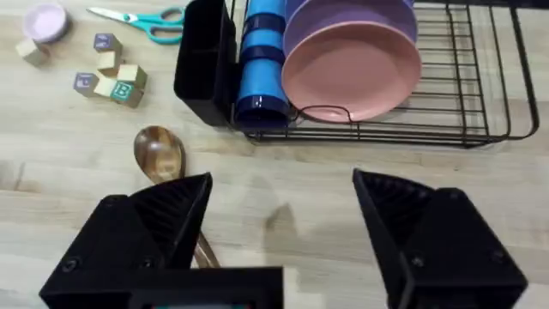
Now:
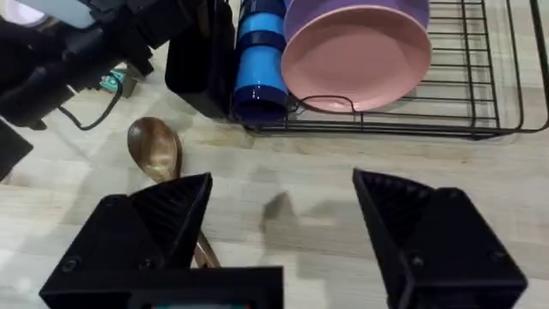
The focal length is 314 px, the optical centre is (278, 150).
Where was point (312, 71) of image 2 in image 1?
[311, 82]
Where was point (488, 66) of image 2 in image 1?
[476, 79]
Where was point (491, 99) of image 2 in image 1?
[480, 109]
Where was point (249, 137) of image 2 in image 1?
[250, 145]
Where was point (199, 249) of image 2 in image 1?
[200, 252]
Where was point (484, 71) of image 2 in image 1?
[473, 84]
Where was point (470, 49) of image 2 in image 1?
[459, 63]
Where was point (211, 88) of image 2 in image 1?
[216, 97]
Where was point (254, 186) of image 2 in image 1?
[255, 193]
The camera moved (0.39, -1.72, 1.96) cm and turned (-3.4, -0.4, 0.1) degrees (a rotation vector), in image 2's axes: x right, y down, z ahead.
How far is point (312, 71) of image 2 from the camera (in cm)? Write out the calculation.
In image 1: (311, 82)
Lens distortion: small
With the camera's turn undone = (311, 82) rotated by (3.4, 0.4, -0.1) degrees = (314, 62)
Parallax in y = 62 − 71 = -9 px, too small to triangulate
Depth ≈ 41.6 cm
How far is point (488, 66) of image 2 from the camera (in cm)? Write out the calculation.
In image 1: (476, 79)
Lens distortion: small
With the camera's turn undone = (476, 79) rotated by (3.4, 0.4, -0.1) degrees = (482, 58)
Parallax in y = 58 − 66 = -8 px, too small to triangulate
Depth ≈ 48.6 cm
